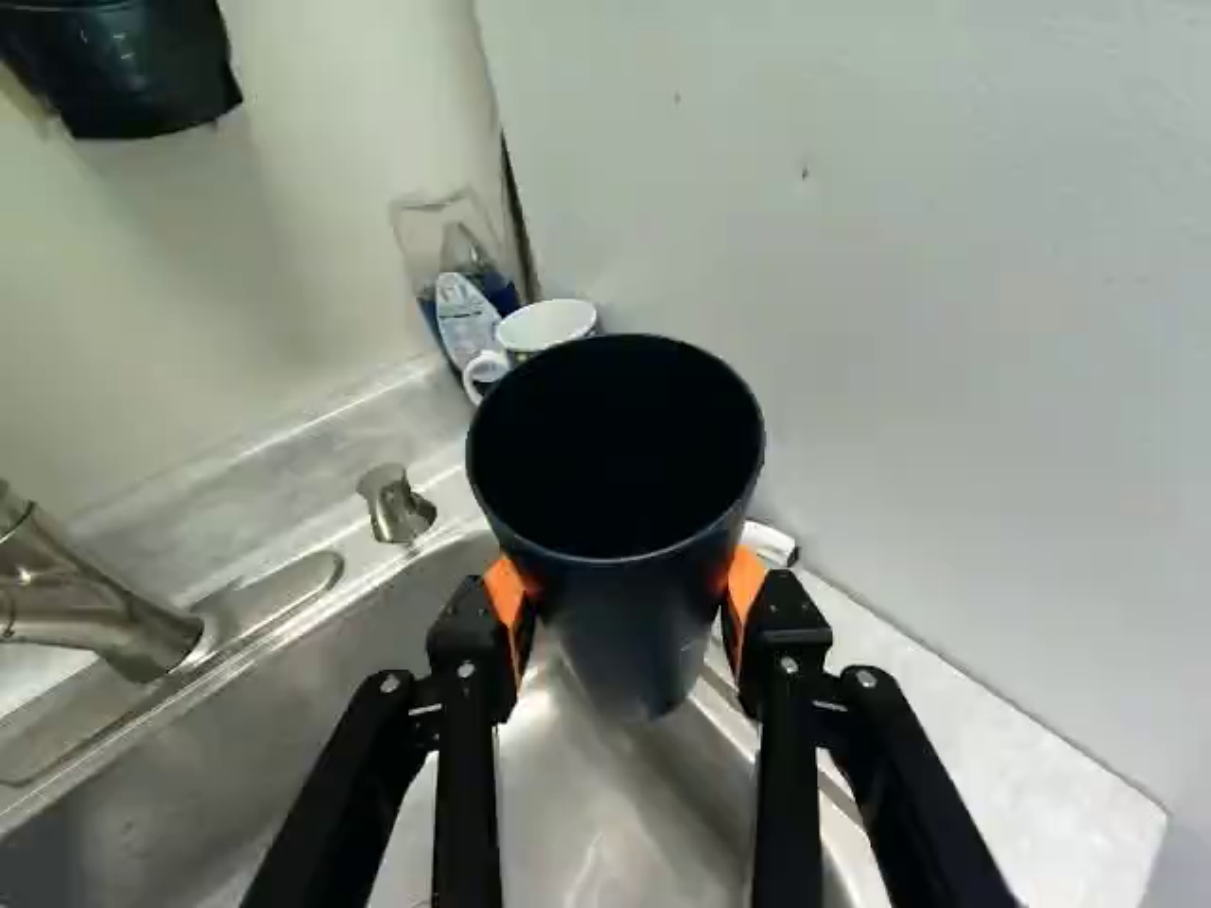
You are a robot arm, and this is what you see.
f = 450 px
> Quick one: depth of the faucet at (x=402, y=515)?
I'd estimate 42cm.
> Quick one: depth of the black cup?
I'd estimate 18cm.
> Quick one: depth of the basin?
I'd estimate 41cm.
